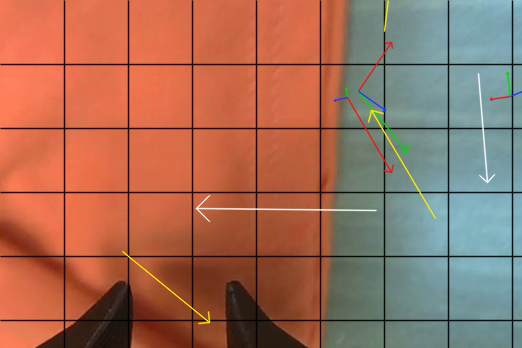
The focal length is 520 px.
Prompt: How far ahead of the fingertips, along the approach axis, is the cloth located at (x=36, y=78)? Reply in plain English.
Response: Estimated 5.0 centimeters.

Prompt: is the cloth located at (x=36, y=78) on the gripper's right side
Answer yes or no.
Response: no

